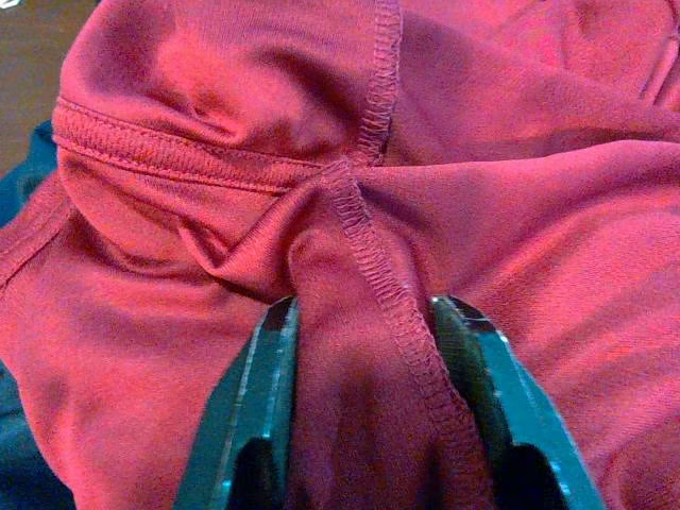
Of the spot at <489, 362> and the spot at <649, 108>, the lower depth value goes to the spot at <489, 362>.
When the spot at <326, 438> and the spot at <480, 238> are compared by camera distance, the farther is the spot at <480, 238>.
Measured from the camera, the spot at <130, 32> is 9.6 cm away.
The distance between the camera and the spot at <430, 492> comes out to 8.2 cm.
